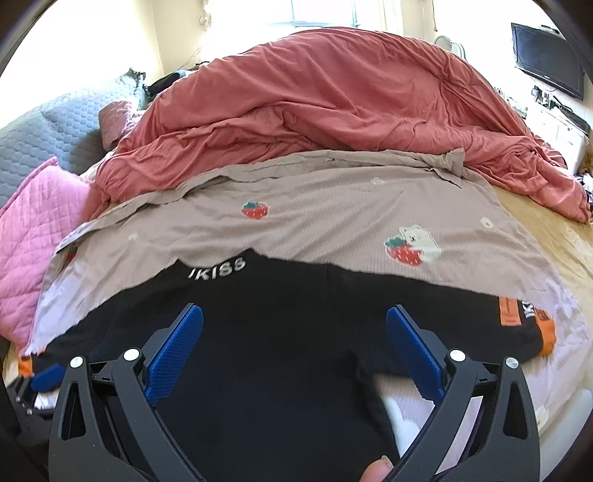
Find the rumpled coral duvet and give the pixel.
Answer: (352,104)
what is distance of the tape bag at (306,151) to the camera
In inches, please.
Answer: can't see any tape bag
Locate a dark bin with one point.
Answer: dark bin not visible
